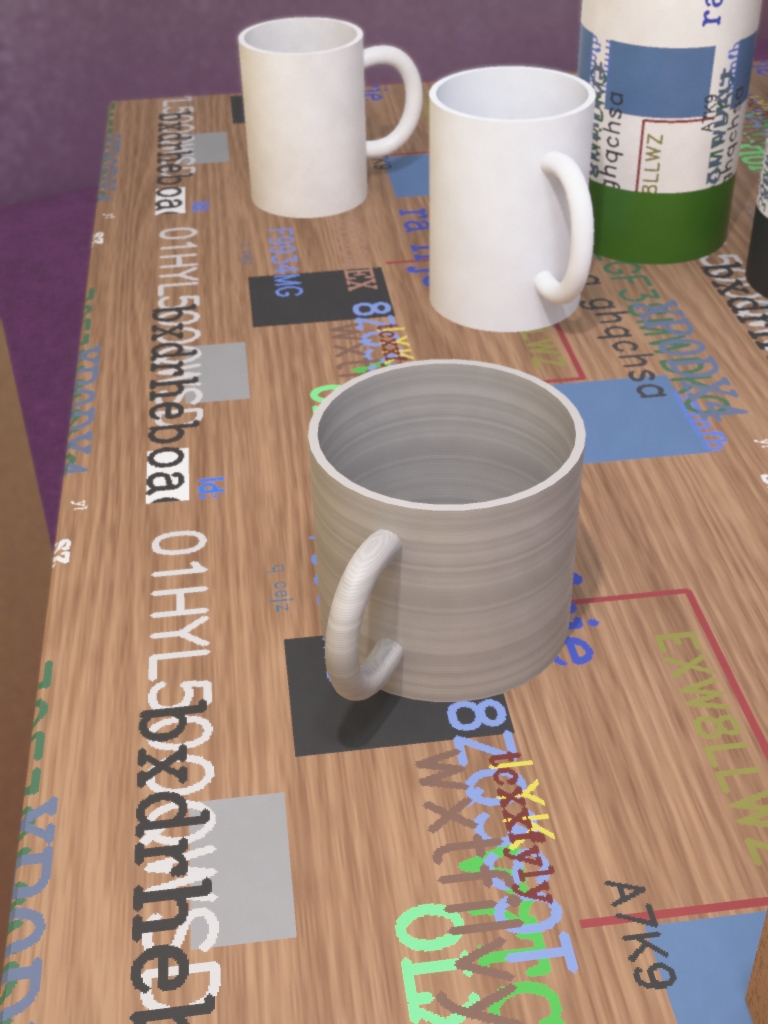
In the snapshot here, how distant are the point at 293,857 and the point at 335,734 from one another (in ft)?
0.165

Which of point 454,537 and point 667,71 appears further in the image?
point 667,71

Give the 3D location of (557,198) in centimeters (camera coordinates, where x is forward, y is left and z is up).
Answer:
(59.7, -8.0, 14.4)

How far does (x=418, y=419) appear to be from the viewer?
0.465m

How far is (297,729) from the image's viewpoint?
0.422m

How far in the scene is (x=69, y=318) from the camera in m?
2.604

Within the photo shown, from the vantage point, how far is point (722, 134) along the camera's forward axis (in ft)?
2.147

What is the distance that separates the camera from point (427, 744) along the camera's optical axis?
1.364 ft

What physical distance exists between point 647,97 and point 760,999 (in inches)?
17.79

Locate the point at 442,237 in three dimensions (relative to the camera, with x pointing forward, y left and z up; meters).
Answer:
(0.622, -0.028, 0.132)

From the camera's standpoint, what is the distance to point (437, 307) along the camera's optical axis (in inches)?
25.55

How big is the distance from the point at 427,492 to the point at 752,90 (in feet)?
1.837

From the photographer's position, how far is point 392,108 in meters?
0.888

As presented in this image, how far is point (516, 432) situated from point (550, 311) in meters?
0.190

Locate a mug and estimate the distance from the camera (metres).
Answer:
[510,196], 0.591 metres

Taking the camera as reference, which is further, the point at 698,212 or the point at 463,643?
the point at 698,212

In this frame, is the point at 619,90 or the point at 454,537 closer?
the point at 454,537

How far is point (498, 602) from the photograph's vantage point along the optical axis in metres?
0.408
